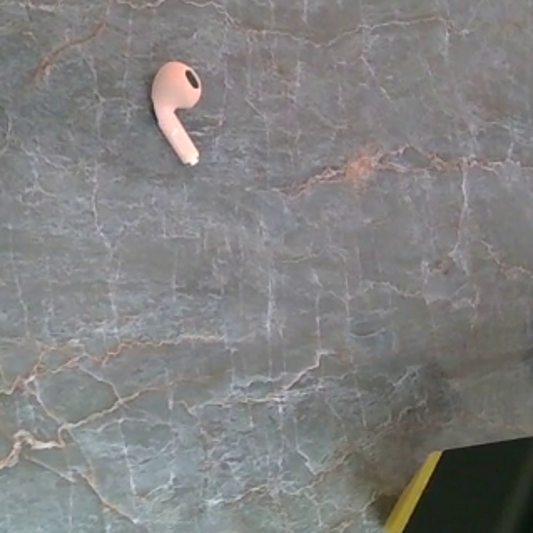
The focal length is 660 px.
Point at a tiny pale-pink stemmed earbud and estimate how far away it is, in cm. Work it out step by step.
Pixel: (176, 86)
Endpoints: (177, 62), (177, 152)
Apparent size = 152 - 62 = 90 px
Actual size ≈ 2.8 cm
Depth = focal length × actual size / apparent size = 660 × 2.8 / 90 = 20.5 cm
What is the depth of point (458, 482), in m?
0.213
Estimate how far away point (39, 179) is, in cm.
19.0
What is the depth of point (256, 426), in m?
0.221
